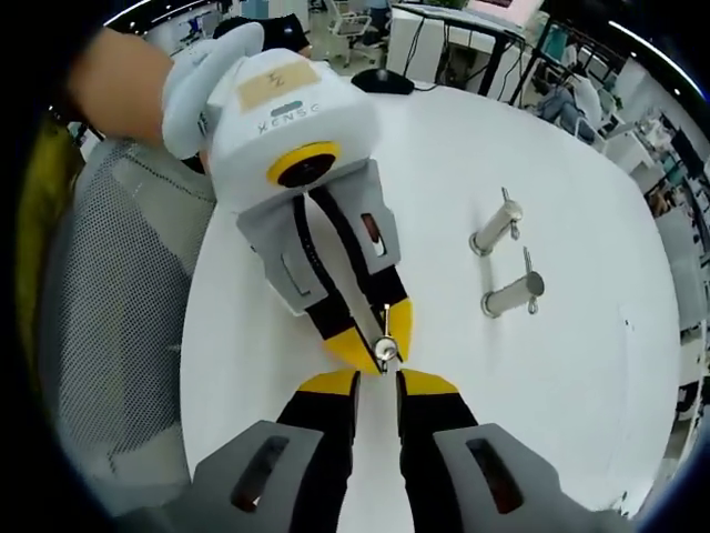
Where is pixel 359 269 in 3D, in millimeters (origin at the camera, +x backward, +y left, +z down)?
(-134, 5, 0)

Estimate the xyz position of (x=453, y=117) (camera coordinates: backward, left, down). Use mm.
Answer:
(-309, -137, -247)

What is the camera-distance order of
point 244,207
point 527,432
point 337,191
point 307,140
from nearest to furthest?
point 307,140
point 244,207
point 337,191
point 527,432

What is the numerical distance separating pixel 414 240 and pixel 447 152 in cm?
14.9

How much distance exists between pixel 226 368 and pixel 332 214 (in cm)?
15.7

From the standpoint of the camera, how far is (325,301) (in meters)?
0.13

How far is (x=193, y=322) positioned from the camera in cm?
17.3

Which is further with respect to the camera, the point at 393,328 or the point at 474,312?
the point at 474,312

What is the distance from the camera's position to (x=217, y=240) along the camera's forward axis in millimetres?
206

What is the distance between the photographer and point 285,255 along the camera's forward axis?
123 millimetres

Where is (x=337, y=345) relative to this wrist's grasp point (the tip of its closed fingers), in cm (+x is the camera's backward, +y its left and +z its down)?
(-0.8, 2.3, -1.6)

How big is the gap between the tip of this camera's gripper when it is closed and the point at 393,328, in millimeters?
31

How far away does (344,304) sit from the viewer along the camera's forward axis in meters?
0.13

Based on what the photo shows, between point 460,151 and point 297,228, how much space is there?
26.0 centimetres

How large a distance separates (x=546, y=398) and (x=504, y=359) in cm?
7.7

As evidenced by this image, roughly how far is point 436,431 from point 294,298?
0.322 feet

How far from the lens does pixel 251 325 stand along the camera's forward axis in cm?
17.8

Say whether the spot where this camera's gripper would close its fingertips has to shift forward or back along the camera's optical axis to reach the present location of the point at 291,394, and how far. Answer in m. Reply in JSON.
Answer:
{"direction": "forward", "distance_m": 0.034}

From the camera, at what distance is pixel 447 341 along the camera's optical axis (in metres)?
0.18

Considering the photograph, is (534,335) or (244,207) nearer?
(244,207)

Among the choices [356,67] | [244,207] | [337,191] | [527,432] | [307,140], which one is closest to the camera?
[307,140]

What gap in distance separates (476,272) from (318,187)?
16.3cm

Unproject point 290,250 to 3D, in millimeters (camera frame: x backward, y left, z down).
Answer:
(-123, 43, -10)

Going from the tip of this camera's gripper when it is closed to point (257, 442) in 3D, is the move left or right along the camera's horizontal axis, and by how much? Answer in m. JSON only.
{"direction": "left", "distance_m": 0.035}

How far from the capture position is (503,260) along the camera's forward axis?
214 mm

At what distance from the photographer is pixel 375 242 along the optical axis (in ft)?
0.45

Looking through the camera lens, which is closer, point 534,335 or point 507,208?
point 507,208
